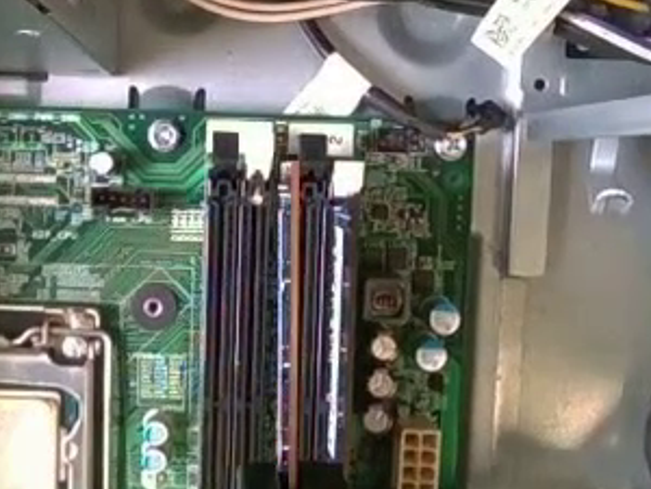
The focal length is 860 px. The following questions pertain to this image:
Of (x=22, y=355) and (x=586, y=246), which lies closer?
(x=22, y=355)

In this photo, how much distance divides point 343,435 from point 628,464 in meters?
0.097

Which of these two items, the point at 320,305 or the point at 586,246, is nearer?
the point at 320,305

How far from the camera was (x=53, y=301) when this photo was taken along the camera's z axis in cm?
21.2

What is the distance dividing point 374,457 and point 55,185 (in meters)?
0.105

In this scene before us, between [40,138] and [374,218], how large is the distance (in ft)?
0.285

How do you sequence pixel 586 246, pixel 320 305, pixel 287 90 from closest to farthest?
pixel 320 305
pixel 287 90
pixel 586 246

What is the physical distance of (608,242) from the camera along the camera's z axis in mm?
248

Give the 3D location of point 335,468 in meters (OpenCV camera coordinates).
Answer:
(0.002, 0.041, 0.159)

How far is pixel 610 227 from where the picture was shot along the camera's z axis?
24.7 centimetres

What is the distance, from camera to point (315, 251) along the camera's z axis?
0.669 feet

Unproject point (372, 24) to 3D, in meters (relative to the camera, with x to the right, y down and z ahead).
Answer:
(0.012, -0.057, 0.227)

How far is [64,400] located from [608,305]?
15.1cm

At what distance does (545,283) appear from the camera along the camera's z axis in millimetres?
246

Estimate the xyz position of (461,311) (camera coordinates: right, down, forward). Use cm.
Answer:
(3.4, 1.7, 22.8)

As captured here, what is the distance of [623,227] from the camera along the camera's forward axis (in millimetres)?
248

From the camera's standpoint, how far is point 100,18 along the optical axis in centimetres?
18.5

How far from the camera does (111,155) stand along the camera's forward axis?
0.690 feet

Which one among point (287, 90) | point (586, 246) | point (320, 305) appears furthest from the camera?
point (586, 246)

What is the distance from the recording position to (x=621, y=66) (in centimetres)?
22.9

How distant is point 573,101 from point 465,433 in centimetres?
9.3

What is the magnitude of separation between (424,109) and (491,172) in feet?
0.079
